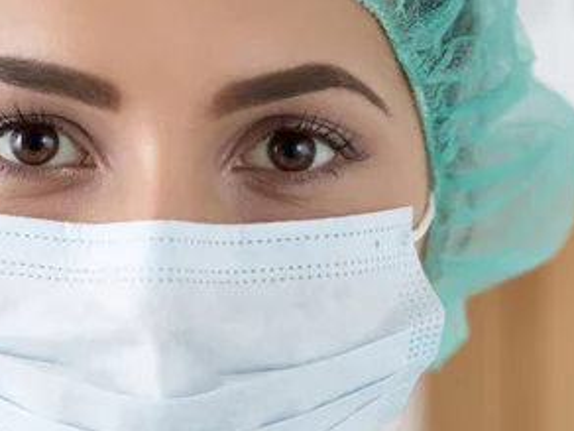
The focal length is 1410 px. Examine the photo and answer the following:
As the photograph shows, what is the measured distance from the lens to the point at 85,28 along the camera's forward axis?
0.88m

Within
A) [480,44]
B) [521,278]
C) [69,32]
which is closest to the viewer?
[69,32]

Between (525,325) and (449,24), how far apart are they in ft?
5.71

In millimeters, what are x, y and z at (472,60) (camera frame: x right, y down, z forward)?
(138, -116, 1059)

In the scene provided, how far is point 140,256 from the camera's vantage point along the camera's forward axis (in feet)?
2.89

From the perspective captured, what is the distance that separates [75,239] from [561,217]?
437 mm

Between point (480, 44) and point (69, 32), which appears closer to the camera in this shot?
point (69, 32)

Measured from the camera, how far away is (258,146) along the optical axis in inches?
36.7

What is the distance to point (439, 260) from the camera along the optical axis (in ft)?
3.58

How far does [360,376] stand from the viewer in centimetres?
97

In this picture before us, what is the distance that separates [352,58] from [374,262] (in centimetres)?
14

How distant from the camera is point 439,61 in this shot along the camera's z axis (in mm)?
1032

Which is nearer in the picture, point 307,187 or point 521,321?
point 307,187

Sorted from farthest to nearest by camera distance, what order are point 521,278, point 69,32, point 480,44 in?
point 521,278 > point 480,44 > point 69,32

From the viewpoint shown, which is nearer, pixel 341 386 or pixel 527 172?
pixel 341 386

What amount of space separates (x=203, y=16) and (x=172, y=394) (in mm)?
237

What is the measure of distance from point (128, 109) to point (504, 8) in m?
0.32

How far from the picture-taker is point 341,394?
3.15ft

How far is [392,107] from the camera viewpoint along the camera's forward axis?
38.5 inches

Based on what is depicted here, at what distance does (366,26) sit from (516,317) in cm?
182

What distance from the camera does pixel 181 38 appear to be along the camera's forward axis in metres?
0.87

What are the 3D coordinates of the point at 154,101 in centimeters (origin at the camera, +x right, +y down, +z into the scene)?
(-8, -7, 88)

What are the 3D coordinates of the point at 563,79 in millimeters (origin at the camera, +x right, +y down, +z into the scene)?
(522, -256, 2690)
